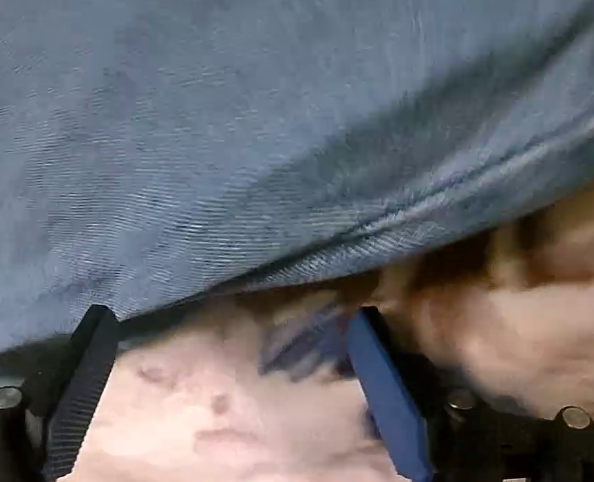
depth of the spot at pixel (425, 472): 3in
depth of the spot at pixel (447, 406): 3in
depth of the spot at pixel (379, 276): 5in
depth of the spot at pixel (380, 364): 4in
